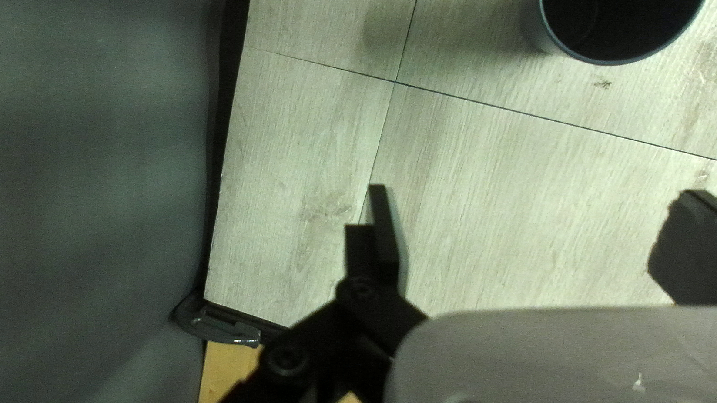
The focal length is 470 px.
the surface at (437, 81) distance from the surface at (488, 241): 0.163 m
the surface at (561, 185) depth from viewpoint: 0.444 m
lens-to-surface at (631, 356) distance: 0.074 m
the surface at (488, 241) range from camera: 0.468 m
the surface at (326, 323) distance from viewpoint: 0.103 m
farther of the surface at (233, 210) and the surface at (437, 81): The surface at (233, 210)
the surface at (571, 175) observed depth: 0.440 m
